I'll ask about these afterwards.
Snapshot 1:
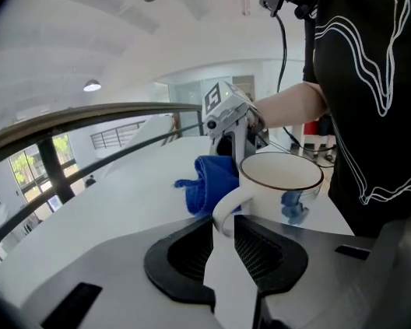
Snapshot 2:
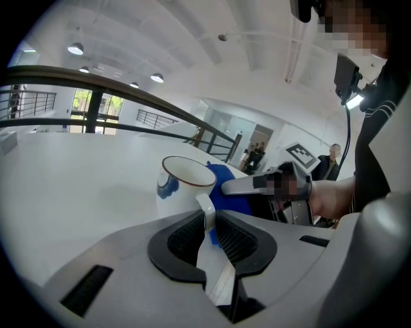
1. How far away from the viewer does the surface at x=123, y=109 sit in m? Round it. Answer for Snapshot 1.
0.5
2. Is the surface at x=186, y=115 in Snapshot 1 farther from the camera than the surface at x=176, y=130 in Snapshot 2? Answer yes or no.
Yes.
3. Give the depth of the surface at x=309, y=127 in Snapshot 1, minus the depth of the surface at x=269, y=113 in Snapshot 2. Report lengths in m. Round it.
-0.8
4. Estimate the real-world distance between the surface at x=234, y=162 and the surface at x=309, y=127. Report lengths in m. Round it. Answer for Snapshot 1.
2.8
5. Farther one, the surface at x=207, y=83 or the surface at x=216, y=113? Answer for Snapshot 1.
surface at x=207, y=83
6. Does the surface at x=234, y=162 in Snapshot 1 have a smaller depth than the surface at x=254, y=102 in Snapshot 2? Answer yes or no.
Yes.
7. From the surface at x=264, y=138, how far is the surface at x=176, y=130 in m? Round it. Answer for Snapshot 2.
4.3
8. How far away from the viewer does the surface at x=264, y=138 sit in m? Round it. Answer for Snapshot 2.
4.6
